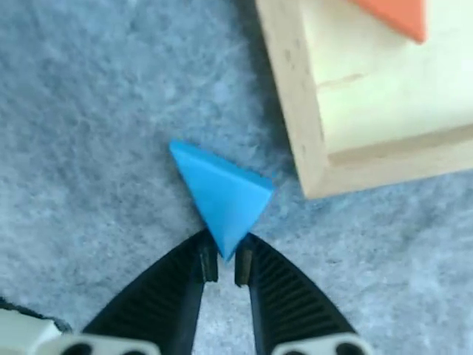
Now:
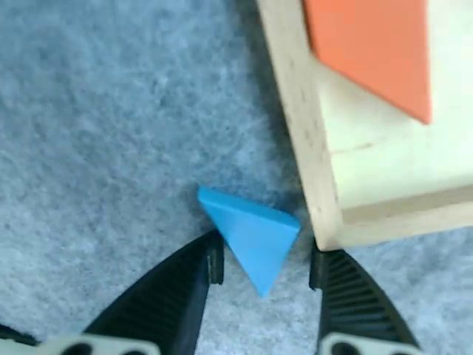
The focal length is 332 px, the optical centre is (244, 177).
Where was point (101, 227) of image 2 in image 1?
[72, 172]
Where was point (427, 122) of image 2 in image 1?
[422, 39]
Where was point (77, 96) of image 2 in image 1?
[41, 18]
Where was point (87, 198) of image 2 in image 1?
[56, 139]
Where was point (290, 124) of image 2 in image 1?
[269, 42]
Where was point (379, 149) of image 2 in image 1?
[370, 80]
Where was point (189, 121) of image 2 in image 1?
[162, 48]
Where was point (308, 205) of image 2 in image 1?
[291, 144]
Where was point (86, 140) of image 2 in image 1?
[52, 69]
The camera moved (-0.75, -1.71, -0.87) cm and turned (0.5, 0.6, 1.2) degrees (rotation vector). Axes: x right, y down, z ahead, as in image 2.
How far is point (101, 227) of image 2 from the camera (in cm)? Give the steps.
Match in image 1: (72, 172)
Lens distortion: small
With the camera's turn undone = (72, 172) rotated by (-0.5, -0.6, -1.2) degrees = (68, 179)
Disparity in y = 179 − 227 = -48 px
Pixels from centre = 179 − 177 = 2 px
Depth = (focal length × move down − pixels from centre × move ahead) / disparity = (332 × (-1.71) − 2 × (-0.87)) / (-48) = (-567.72 − (-1.74)) / (-48) = -565.98 / (-48) = 11.8 cm
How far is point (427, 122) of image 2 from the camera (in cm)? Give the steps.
Match in image 1: (422, 39)
Lens distortion: small
With the camera's turn undone = (422, 39) rotated by (-0.5, -0.6, -1.2) degrees = (414, 40)
Disparity in y = 40 − 122 = -82 px
Pixels from centre = 40 − 177 = -137 px
Depth = (focal length × move down − pixels from centre × move ahead) / disparity = (332 × (-1.71) − (-137) × (-0.87)) / (-82) = (-567.72 − 119.19) / (-82) = -686.91 / (-82) = 8.4 cm
